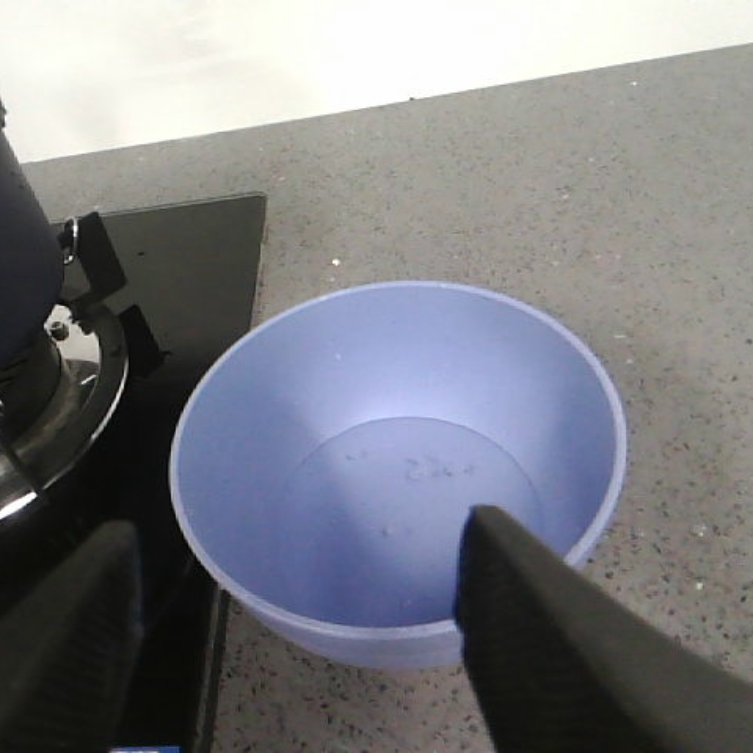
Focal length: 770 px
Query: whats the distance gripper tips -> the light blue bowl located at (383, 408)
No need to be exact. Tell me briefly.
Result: The light blue bowl located at (383, 408) is located 22 centimeters from the end effector's fingertips.
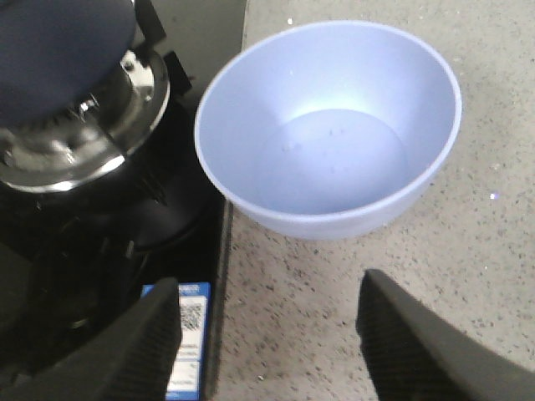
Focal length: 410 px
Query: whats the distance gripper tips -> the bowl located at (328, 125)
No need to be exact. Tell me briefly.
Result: The bowl located at (328, 125) is located 21 centimeters from the end effector's fingertips.
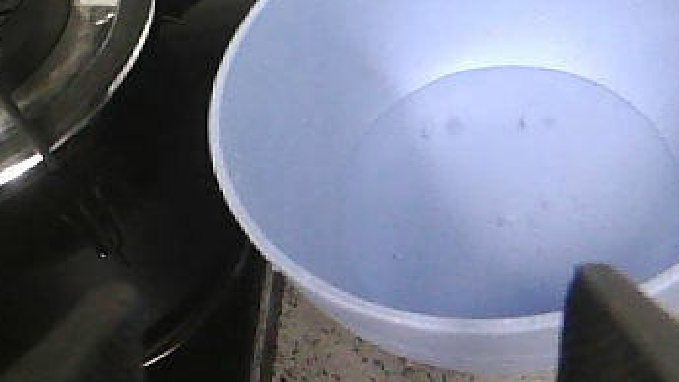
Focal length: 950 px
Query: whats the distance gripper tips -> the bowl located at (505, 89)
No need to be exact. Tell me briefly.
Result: The bowl located at (505, 89) is located 22 centimeters from the end effector's fingertips.
